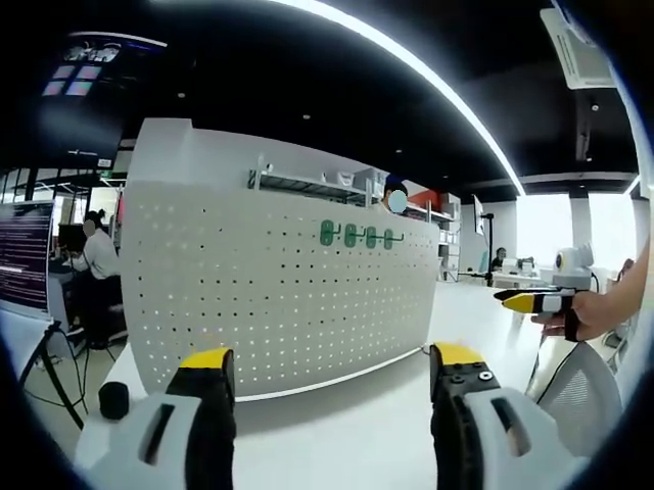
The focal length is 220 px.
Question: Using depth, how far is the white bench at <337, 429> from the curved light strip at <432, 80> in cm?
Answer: 231.0 cm

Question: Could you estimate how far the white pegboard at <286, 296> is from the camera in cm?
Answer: 34.6 cm

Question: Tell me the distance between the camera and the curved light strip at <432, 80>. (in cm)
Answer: 134.1 cm

